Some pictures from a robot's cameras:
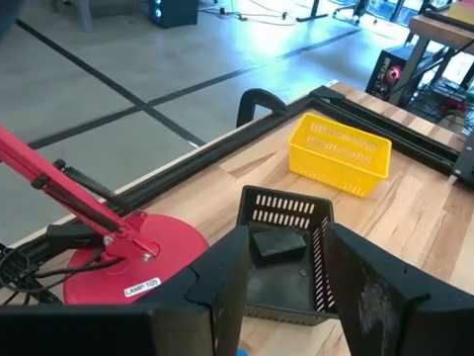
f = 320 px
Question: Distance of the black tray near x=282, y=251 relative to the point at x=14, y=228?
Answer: 4.7 feet

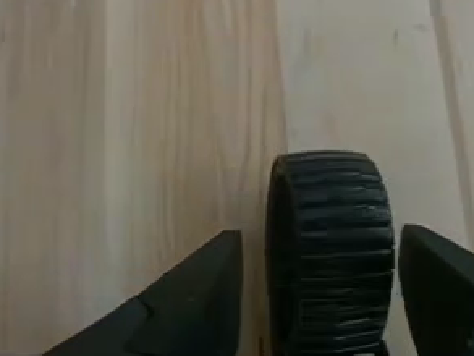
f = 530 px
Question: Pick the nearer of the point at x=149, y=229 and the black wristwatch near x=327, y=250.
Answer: the black wristwatch near x=327, y=250

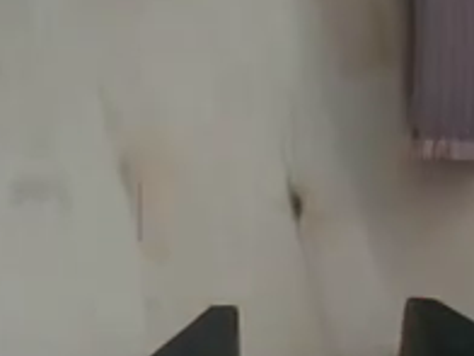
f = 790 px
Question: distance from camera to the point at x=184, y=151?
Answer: 0.5 feet

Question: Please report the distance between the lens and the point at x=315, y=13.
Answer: 0.6 feet

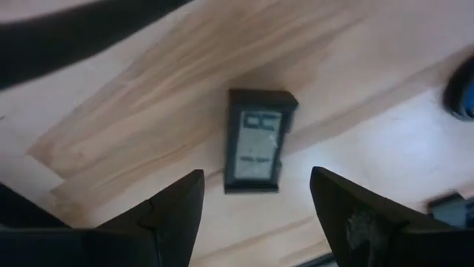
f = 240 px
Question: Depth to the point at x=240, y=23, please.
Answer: 0.4 feet

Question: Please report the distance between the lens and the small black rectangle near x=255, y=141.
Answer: 0.4 feet

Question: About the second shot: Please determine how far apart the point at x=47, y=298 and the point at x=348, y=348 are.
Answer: 0.2 feet

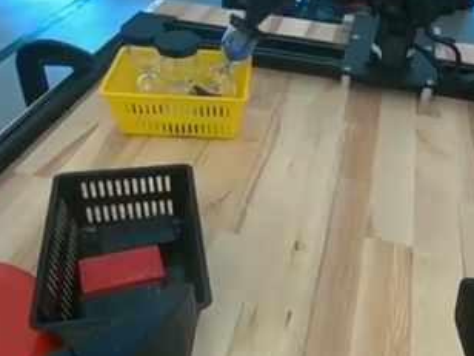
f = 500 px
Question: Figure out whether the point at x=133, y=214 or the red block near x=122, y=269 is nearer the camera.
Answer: the red block near x=122, y=269

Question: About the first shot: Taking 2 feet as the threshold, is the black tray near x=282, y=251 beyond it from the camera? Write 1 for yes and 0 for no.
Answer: 0

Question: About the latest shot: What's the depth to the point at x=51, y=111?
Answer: 1.9 feet

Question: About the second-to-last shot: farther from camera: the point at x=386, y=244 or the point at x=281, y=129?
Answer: the point at x=281, y=129

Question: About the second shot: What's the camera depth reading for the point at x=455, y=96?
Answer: 0.4 feet

